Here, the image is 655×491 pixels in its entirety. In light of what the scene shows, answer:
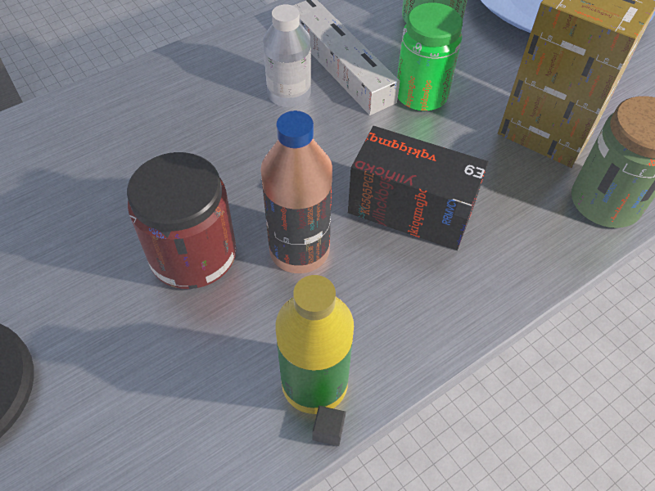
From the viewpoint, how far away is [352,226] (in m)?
0.689

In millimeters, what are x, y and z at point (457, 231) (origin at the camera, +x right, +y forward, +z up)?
(130, 649, 14)

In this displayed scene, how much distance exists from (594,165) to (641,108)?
68mm

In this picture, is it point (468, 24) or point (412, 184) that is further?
point (468, 24)

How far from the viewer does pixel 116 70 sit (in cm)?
82.1

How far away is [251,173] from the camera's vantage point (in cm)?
72.8

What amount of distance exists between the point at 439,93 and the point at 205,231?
0.349 m

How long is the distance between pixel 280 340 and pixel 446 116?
415mm

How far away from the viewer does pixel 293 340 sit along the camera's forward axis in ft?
1.564

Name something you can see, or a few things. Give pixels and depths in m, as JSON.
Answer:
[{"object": "bottle", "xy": [287, 58], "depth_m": 0.728}, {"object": "jar", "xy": [182, 219], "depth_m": 0.553}, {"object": "box", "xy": [571, 73], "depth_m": 0.654}, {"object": "block", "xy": [328, 425], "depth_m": 0.543}]

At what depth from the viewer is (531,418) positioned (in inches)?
56.15

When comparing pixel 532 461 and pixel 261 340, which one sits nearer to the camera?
pixel 261 340

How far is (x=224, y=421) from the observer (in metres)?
0.568

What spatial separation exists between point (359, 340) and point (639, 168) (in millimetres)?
310

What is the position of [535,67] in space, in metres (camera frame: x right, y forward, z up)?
(0.216, 0.674, 0.186)

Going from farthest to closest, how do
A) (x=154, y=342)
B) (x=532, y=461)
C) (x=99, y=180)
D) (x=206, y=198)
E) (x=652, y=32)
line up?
(x=532, y=461) > (x=652, y=32) > (x=99, y=180) > (x=154, y=342) > (x=206, y=198)

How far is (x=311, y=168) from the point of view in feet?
1.784

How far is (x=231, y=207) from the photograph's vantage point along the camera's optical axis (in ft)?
2.300
